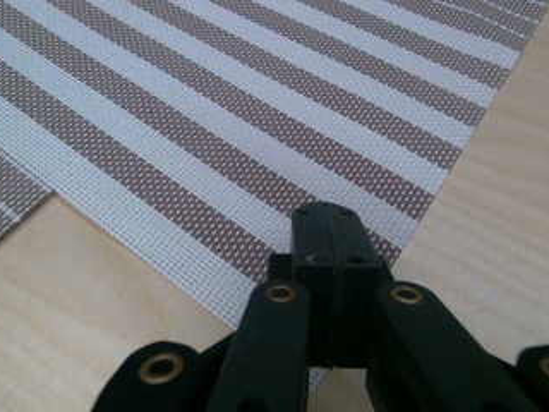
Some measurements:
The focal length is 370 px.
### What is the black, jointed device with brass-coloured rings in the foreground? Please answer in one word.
Gripper

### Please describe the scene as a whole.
A woven mat with alternating brown and white stripes lies diagonally across a pale wooden surface. The corner of a similar mat is visible at the left edge. A black mechanical gripper with brass-coloured rings at its joints extends into view from the bottom.

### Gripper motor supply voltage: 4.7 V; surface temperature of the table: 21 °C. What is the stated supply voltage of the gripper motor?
The stated supply voltage of the gripper motor is 4.7 V.

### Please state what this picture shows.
The picture shows a black robotic gripper above a striped woven placemat on a light wooden surface, with part of another mat at the left edge.

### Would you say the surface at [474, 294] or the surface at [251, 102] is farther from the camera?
the surface at [251, 102]

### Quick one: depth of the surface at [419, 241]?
approximately 4.6 inches

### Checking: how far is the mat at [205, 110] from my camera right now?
approximately 5.7 inches

